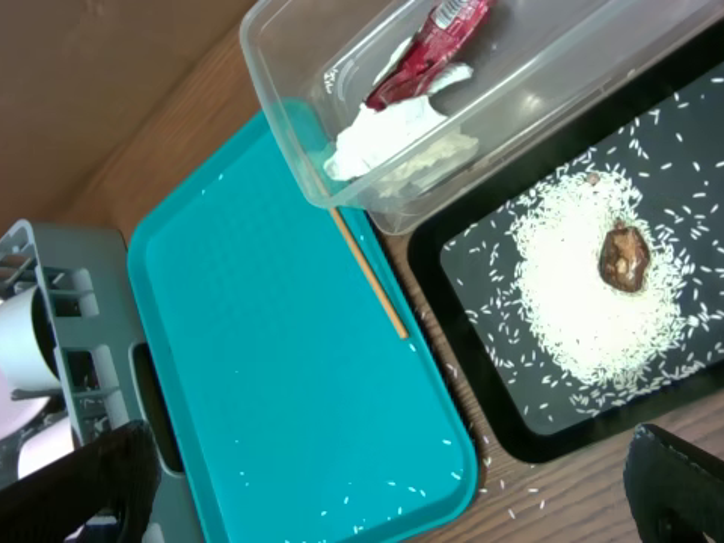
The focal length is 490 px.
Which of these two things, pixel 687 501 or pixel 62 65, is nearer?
pixel 687 501

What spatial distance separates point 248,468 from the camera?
1.588ft

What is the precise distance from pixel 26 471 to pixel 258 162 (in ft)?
1.158

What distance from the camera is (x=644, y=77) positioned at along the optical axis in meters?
0.322

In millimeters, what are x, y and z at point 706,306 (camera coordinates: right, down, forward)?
(220, 23, 298)

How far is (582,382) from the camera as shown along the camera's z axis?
332mm

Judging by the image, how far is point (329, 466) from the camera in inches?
17.14

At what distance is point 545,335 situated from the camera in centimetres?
34.7

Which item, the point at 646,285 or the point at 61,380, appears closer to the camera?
the point at 646,285

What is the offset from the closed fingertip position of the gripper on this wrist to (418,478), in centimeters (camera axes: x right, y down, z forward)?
(4.1, 13.2, 29.6)

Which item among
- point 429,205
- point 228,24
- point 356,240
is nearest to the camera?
point 429,205

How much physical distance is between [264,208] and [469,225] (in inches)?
8.62

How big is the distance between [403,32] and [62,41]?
33.7 cm

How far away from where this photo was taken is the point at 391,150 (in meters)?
0.381

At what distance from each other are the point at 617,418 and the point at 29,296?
0.555 meters

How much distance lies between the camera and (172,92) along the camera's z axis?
1.961 ft

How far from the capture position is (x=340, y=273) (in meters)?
0.447

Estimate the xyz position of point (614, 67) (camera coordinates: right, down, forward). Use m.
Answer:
(0.175, -0.142, 0.326)

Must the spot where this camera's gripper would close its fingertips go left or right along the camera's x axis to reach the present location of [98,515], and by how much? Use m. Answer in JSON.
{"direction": "left", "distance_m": 0.048}

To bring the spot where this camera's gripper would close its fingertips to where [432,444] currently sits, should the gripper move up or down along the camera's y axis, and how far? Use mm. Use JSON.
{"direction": "down", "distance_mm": 103}

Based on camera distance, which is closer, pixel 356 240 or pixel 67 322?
pixel 356 240

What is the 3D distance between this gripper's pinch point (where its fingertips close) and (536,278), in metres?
0.289

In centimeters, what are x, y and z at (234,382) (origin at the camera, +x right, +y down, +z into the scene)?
(-12.8, 11.2, 50.2)

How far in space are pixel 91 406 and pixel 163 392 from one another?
0.225ft

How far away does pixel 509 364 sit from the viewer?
1.183ft

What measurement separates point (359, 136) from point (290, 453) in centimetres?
29.2

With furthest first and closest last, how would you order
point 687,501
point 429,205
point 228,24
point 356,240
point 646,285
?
point 228,24
point 356,240
point 429,205
point 646,285
point 687,501
